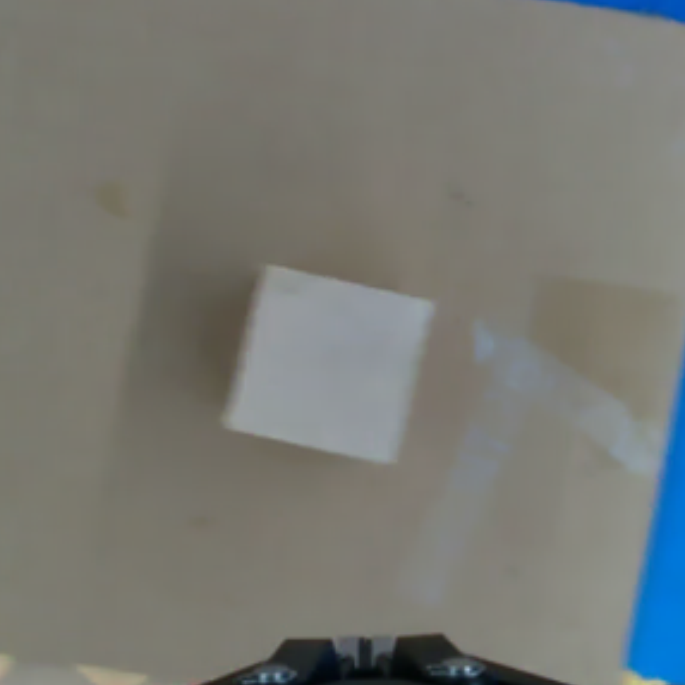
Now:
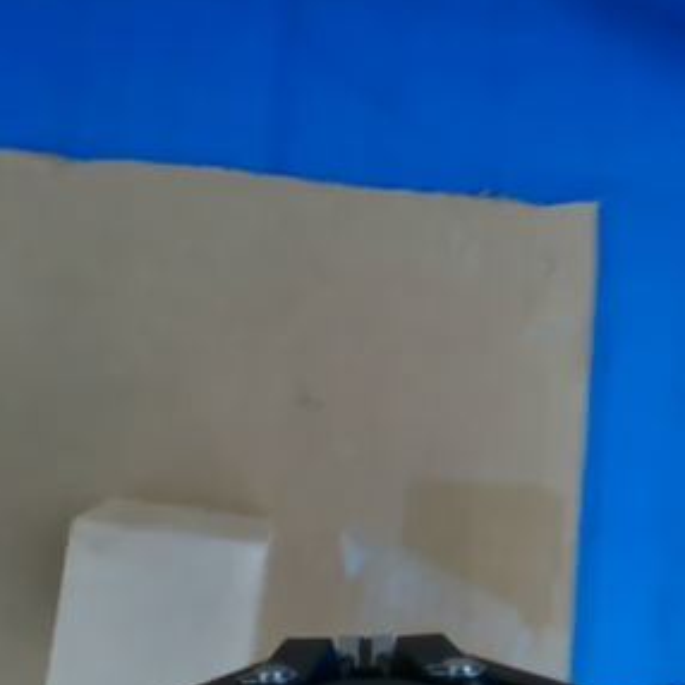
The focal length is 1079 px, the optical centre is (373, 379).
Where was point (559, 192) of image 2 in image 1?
out of view
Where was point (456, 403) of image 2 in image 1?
[593, 209]
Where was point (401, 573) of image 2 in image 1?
[527, 360]
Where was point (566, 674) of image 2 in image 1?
[667, 465]
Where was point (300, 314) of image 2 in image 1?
[458, 112]
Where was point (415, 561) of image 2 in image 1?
[541, 350]
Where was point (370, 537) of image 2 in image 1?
[502, 325]
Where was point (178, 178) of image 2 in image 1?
out of view
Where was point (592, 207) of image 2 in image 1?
out of view
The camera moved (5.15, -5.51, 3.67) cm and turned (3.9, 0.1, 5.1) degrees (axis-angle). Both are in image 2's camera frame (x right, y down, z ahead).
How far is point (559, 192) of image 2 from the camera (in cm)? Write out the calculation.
Match in image 1: out of view, so can't triangulate
Depth ~ 40.7 cm
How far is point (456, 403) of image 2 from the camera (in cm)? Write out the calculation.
Match in image 1: (593, 209)
Lens distortion: small
With the camera's turn undone = (593, 209) rotated by (-3.9, -0.1, -5.1) degrees = (577, 265)
Parallax in y = 265 - 403 = -138 px
Pixels from centre = 265 - 379 = -114 px
Depth = (focal length * move down - pixels from centre * move ahead) / parallax = (1079 * (-5.51) - (-114) * 3.67) / (-138) = (-5945.29 - (-418.38)) / (-138) = -5526.91 / (-138) = 40.1 cm
